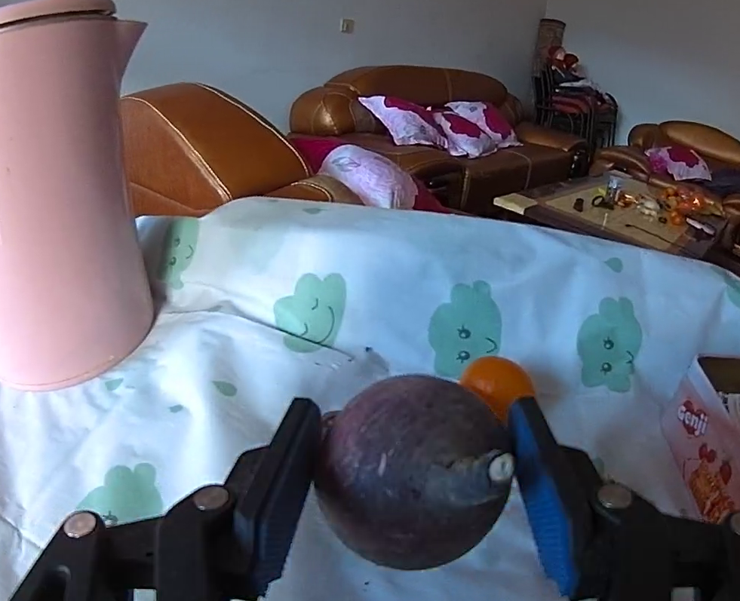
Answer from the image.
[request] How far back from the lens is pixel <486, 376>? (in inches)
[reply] Pixel <486, 376> sits about 8.8 in away.
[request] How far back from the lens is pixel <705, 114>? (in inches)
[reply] Pixel <705, 114> sits about 119.8 in away.
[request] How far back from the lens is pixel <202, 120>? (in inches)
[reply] Pixel <202, 120> sits about 41.9 in away.
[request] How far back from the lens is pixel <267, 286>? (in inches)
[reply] Pixel <267, 286> sits about 11.5 in away.
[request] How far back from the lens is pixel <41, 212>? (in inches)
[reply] Pixel <41, 212> sits about 7.7 in away.
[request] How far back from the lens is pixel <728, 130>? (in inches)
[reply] Pixel <728, 130> sits about 115.8 in away.
